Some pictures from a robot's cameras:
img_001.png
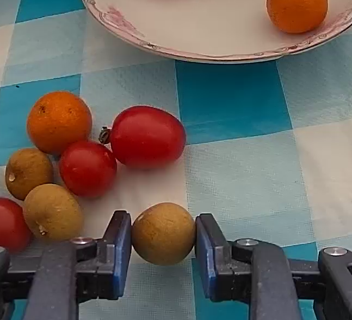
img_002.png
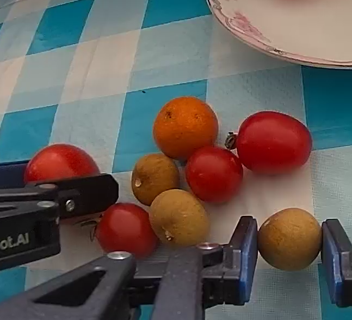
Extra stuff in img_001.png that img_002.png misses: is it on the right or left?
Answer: right
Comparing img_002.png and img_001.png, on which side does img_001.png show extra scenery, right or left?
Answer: right
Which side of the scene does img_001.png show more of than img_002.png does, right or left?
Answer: right
